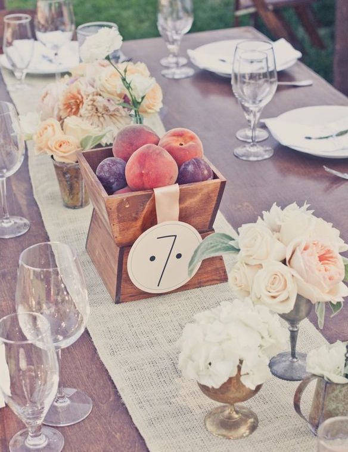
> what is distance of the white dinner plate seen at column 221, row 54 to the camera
2.59 m
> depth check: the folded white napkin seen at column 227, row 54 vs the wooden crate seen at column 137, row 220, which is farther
the folded white napkin
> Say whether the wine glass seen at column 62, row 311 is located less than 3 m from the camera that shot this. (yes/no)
yes
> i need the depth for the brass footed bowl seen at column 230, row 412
1.45 m
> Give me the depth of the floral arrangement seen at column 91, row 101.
1.92 m
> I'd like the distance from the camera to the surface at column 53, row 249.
1.48 m
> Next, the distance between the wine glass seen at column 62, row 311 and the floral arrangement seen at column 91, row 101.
0.56 m
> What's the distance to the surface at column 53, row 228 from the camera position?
1.90 m
